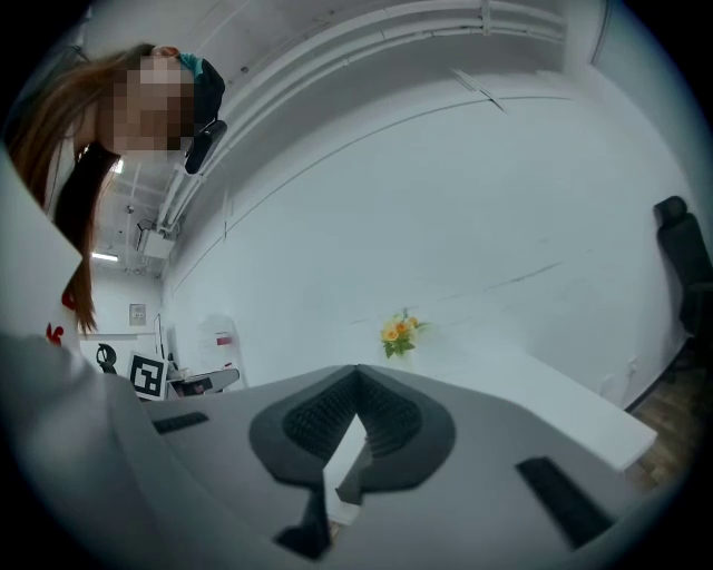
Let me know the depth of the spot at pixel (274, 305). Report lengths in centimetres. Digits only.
94.9
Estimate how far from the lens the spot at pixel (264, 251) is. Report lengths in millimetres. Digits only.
1031
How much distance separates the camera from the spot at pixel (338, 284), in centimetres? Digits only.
79.8
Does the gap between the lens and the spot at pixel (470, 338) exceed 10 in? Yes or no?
yes
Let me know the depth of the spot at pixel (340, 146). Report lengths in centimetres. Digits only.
88.3
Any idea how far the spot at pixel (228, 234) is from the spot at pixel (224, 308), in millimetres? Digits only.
660
